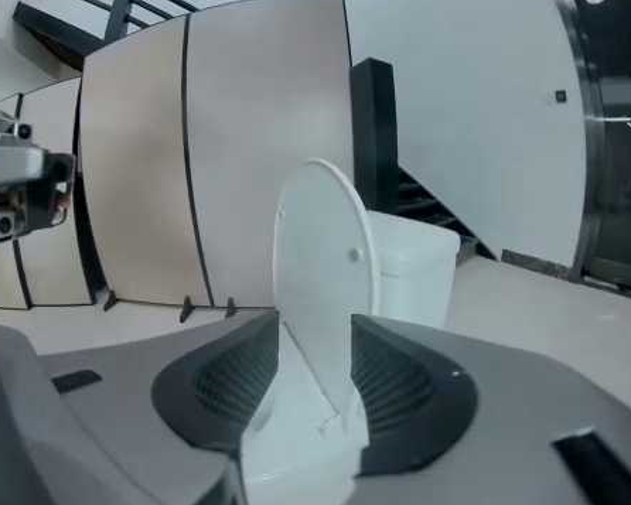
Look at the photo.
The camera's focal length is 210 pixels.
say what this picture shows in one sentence a wide-angle view past two dark gripper fingers shows a white toilet with its lid up, with pale panels, a dark staircase and a white wall behind it.
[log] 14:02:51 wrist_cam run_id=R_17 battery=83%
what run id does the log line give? the run id is R_17.
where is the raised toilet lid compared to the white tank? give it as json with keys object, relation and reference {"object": "raised toilet lid", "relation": "next to", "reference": "white tank"}
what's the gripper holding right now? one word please nothing
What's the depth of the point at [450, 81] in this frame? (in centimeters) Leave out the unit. 140.3
